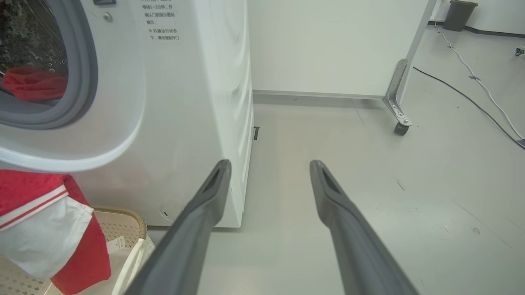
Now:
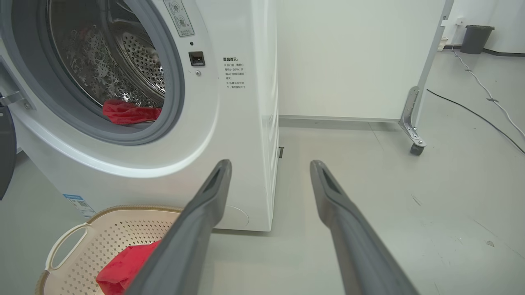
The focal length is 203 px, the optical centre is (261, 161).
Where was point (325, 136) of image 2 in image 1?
[304, 114]
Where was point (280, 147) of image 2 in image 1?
[255, 127]
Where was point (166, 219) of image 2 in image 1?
[108, 221]
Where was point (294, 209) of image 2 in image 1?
[269, 199]
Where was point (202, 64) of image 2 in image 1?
[111, 0]
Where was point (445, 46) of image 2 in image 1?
[429, 22]
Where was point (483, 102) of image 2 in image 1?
[466, 79]
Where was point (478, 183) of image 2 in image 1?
[462, 166]
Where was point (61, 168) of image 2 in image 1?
out of view
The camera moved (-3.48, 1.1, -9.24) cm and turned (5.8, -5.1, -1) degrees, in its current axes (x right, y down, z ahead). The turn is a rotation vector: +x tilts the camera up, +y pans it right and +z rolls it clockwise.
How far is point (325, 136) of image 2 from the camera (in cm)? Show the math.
Match in image 1: (304, 114)
Lens distortion: small
Without the rotation = (304, 114) rotated by (-5.8, 5.1, 1) degrees = (323, 135)
Parallax in x = 323 − 325 = -2 px, too small to triangulate
Depth ≈ 96.0 cm
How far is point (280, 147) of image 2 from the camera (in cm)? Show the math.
Match in image 1: (255, 127)
Lens distortion: small
Without the rotation = (255, 127) rotated by (-5.8, 5.1, 1) degrees = (273, 148)
Parallax in x = 273 − 280 = -7 px, too small to triangulate
Depth ≈ 89.7 cm
